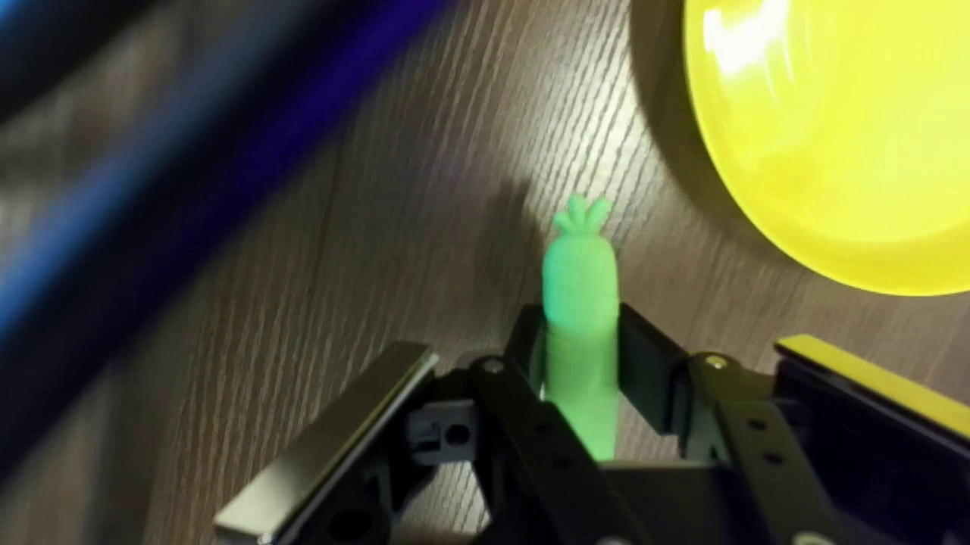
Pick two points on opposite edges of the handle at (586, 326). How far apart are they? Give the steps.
Physical span ≈ 2.0 cm
Opposite edges: (545, 325), (617, 327)
Span in pixels = √((617 - 545)² + (327 - 325)²) = 72 px
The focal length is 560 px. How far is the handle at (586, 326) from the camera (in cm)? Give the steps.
Depth = focal length · physical span / span in pixels = 560 · 2.0 / 72 = 15.6 cm
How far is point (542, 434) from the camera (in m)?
0.097
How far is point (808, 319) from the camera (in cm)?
20.8
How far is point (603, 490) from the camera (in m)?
0.080
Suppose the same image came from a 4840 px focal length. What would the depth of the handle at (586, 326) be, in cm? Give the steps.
Depth = focal length · physical span / span in pixels = 4840 · 2.0 / 72 = 134.4 cm
